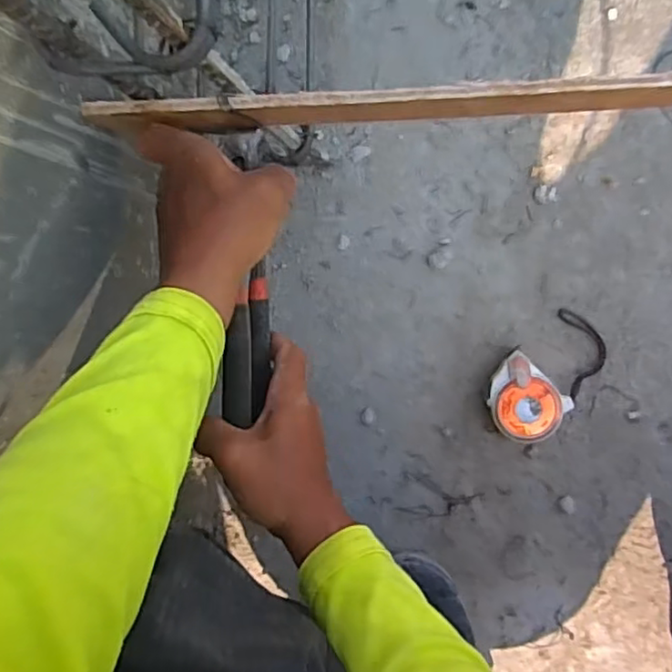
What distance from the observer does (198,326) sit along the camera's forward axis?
1.041 ft

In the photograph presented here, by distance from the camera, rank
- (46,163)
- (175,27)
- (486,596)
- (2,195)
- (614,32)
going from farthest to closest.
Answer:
(486,596) → (614,32) → (46,163) → (2,195) → (175,27)

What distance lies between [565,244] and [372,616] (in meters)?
0.392

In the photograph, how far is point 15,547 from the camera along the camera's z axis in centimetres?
22.7

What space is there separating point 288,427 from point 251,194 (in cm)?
14.0

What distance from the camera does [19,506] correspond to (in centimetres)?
23.6

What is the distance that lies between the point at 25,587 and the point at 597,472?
0.512 meters

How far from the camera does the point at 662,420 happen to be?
57.3cm

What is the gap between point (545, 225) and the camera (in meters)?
0.583

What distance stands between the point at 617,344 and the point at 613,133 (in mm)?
189

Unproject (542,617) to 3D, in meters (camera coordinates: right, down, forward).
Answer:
(0.205, 0.280, 0.610)

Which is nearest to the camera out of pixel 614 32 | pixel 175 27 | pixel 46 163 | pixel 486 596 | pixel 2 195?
pixel 175 27

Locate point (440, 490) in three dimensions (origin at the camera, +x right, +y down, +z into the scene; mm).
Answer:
(104, 154, 620)

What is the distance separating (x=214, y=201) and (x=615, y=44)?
41.6 cm

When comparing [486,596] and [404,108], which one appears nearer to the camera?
[404,108]

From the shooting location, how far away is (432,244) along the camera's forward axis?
0.601 metres

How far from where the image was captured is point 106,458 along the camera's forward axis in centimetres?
26.5

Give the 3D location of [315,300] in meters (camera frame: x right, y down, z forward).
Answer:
(-0.020, -0.034, 0.629)

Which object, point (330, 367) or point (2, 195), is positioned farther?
point (330, 367)

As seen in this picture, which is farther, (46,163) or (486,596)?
(486,596)

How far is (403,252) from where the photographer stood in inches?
23.91

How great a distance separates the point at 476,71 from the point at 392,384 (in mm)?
300

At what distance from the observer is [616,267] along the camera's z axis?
57.8 centimetres
